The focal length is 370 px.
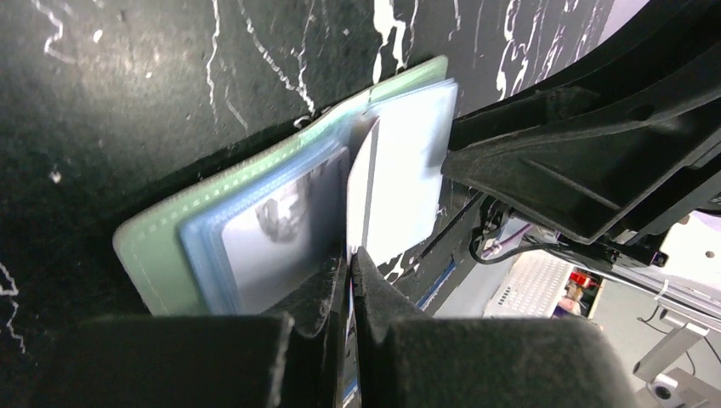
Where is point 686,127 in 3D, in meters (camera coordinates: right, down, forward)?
(0.127, -0.031, 0.139)

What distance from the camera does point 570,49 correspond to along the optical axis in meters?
0.397

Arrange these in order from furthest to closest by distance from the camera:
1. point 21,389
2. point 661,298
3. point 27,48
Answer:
point 661,298 → point 21,389 → point 27,48

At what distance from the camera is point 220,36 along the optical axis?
0.089 meters

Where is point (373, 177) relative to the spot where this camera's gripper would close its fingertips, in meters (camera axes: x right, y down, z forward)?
(0.011, -0.031, 0.012)

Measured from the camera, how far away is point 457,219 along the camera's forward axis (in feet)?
1.088

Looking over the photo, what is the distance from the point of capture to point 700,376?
75.1 centimetres

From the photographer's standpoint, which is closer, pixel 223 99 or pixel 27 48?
pixel 27 48

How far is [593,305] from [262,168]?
369.3 centimetres

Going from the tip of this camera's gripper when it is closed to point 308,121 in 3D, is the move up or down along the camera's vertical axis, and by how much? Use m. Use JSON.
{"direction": "up", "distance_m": 0.047}

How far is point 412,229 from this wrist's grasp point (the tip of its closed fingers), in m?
0.068

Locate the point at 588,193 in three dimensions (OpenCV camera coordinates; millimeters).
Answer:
(108, -7, 167)

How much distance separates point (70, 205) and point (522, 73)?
31.6 centimetres

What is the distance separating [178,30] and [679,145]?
0.584 feet

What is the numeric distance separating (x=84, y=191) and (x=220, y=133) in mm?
35

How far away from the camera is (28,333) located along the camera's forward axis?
0.082 m

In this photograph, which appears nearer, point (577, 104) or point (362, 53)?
point (362, 53)

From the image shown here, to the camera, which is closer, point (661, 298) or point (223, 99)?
point (223, 99)

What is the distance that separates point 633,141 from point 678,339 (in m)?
0.770

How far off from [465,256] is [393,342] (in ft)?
1.290

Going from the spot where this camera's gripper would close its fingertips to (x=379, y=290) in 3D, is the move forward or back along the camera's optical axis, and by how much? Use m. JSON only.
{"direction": "back", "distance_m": 0.054}

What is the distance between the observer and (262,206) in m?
0.110

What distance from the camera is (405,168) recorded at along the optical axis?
0.175 meters

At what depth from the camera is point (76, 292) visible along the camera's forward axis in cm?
8.7

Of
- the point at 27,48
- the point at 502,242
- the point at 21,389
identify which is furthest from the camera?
the point at 502,242

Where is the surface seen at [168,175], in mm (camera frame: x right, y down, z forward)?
(-47, -8, 93)

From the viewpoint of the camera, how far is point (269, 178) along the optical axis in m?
0.110
